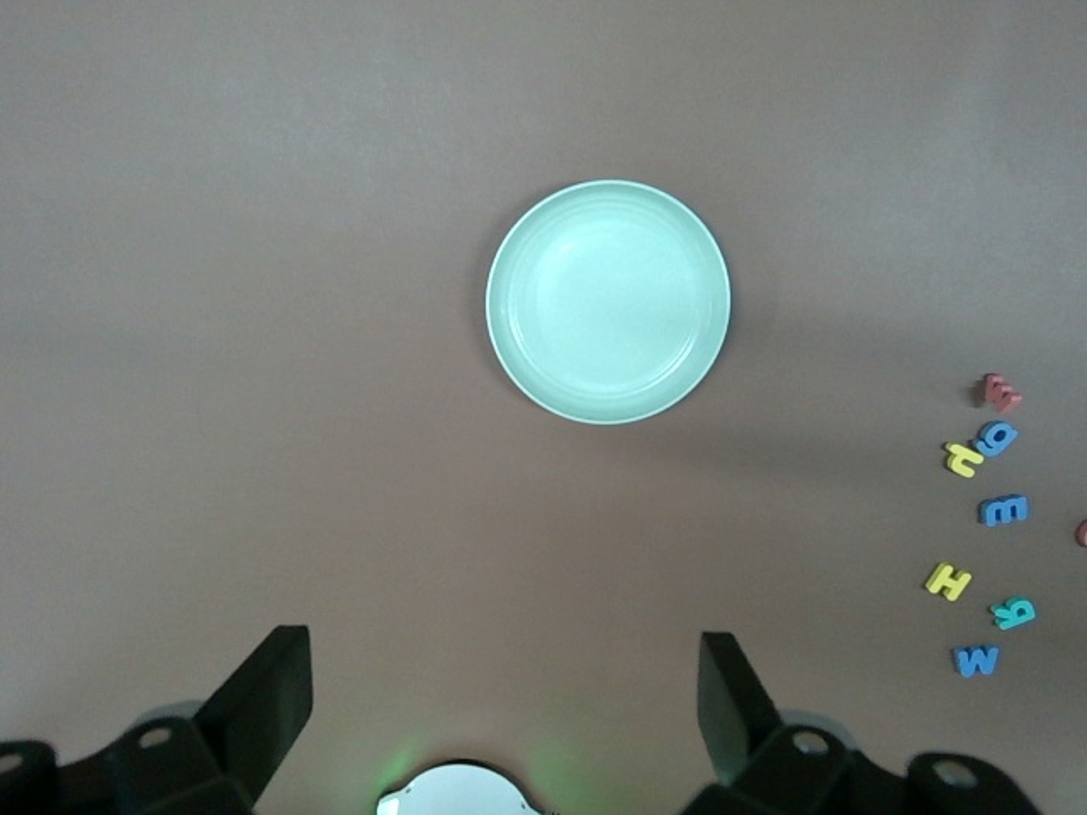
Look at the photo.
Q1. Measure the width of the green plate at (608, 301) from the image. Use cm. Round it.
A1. about 20 centimetres

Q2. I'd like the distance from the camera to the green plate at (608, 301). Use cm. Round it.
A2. about 56 centimetres

